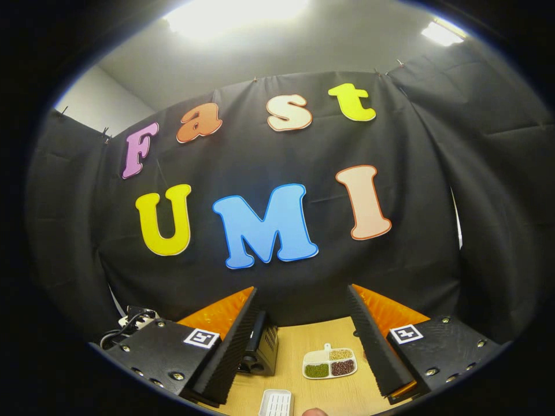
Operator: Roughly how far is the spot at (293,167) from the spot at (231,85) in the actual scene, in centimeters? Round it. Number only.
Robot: 65
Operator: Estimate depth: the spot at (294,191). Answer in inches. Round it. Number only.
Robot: 26
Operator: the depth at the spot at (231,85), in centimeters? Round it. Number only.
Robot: 76
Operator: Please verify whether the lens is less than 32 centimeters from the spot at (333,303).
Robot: No
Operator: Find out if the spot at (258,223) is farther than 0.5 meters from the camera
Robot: Yes
